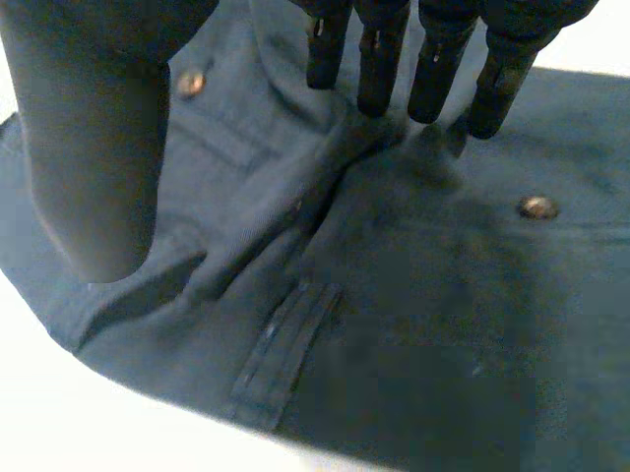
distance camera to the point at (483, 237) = 0.15 metres.
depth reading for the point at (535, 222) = 0.15 metres.
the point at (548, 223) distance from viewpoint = 0.15 metres.
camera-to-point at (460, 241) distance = 0.16 metres.
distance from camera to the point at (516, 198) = 0.16 metres.
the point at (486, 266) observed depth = 0.15 metres.
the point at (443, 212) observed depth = 0.17 metres.
